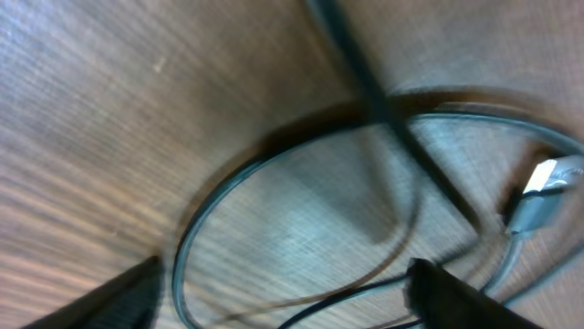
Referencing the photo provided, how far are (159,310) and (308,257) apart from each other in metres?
0.062

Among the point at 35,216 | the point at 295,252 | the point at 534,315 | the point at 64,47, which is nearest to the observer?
the point at 64,47

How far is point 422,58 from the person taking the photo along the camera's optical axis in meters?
0.063

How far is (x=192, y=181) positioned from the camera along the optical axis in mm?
76

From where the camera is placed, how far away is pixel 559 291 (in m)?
0.143

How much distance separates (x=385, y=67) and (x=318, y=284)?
0.084 meters

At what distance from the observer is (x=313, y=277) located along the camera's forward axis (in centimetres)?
11.0

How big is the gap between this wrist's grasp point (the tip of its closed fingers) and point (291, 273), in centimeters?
1.3

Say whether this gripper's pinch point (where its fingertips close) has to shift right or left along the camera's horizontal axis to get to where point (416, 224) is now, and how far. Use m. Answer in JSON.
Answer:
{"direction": "right", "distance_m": 0.042}

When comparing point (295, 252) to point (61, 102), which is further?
point (295, 252)

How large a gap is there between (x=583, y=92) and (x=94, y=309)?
0.125 meters

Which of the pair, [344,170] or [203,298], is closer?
[344,170]

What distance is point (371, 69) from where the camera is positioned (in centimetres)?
6.4

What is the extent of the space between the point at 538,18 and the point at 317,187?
0.202 ft

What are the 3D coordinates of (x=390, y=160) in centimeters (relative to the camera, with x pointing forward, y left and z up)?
(8.0, -2.7, 0.1)

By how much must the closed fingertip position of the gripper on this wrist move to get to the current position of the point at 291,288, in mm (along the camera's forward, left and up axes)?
(18, -1, -13)

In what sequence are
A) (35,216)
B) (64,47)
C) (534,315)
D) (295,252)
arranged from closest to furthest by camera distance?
1. (64,47)
2. (35,216)
3. (295,252)
4. (534,315)

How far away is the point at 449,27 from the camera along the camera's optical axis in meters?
0.060

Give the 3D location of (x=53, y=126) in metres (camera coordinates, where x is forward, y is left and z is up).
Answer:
(0.063, 0.051, 0.008)

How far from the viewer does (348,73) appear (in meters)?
0.063

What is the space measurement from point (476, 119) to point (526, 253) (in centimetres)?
8.0

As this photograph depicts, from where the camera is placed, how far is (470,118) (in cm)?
7.4

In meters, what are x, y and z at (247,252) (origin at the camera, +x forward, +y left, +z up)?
(0.096, 0.014, -0.029)

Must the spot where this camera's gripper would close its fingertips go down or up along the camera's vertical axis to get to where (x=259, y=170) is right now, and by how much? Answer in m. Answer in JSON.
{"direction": "up", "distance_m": 0.033}

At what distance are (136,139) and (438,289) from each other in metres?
0.083

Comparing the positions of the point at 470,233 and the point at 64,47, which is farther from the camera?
the point at 470,233

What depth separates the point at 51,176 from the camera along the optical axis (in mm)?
71
